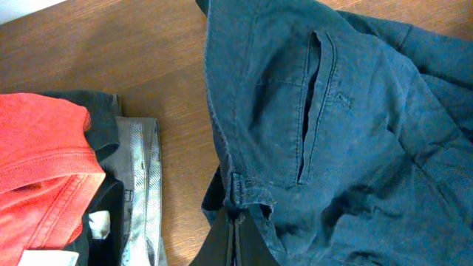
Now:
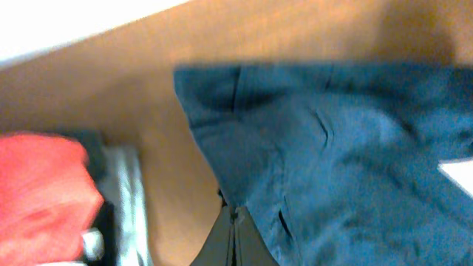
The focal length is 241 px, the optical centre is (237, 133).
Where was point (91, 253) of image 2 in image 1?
[98, 234]
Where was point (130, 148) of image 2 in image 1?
[150, 121]
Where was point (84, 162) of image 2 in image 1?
[85, 129]
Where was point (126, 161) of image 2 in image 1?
[143, 135]
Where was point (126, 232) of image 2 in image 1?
[136, 216]
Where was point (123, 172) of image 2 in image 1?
[138, 148]
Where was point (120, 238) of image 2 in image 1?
[129, 222]
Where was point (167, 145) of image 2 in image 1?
[192, 120]
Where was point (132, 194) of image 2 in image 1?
[147, 175]
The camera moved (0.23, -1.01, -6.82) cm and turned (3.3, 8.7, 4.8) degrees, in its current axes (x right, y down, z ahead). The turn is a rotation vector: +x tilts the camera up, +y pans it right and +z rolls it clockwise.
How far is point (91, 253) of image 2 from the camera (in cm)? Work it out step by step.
Same point in image 1: (98, 234)
Lens distortion: small
With the camera's turn undone = (98, 234) rotated by (-3.3, -8.7, -4.8) degrees = (50, 278)
Shift in x = 50 - 91 = -41 px
Pixels from centre = 50 - 237 = -187 px
Depth = (focal length × move right - pixels from centre × move ahead) / shift = (241 × 0.23 - (-187) × (-6.82)) / (-41) = (55.43 - 1275.34) / (-41) = -1219.91 / (-41) = 29.8 cm
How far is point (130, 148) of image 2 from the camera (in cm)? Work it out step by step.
Same point in image 1: (150, 121)
Lens distortion: small
With the camera's turn undone = (150, 121) rotated by (-3.3, -8.7, -4.8) degrees = (106, 144)
Shift in x = 106 - 130 = -24 px
Pixels from centre = 106 - 237 = -131 px
Depth = (focal length × move right - pixels from centre × move ahead) / shift = (241 × 0.23 - (-131) × (-6.82)) / (-24) = (55.43 - 893.42) / (-24) = -837.99 / (-24) = 34.9 cm
